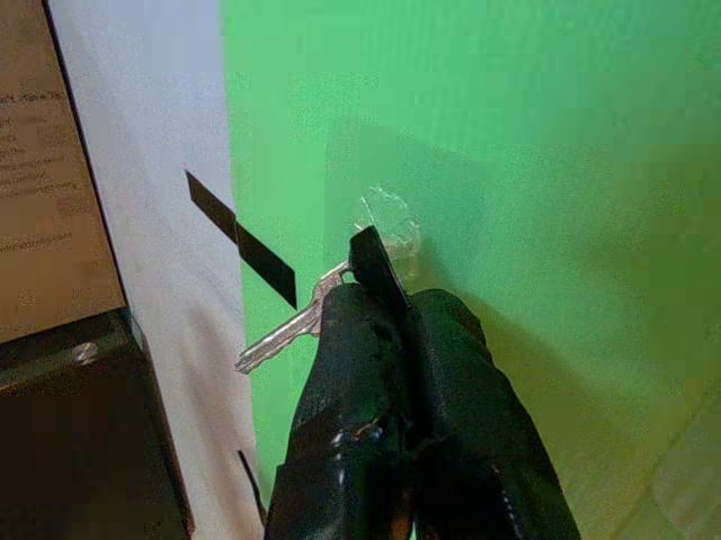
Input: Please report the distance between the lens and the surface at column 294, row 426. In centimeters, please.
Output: Estimated at 6.6 centimetres.
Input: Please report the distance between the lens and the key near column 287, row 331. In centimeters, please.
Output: Estimated at 12.8 centimetres.
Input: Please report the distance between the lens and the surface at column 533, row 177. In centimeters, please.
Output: Estimated at 7.8 centimetres.
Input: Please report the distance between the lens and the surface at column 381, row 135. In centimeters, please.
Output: Estimated at 10.4 centimetres.
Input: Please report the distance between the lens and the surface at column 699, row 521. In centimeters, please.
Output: Estimated at 7.7 centimetres.
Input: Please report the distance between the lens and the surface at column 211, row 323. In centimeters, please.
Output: Estimated at 27.9 centimetres.
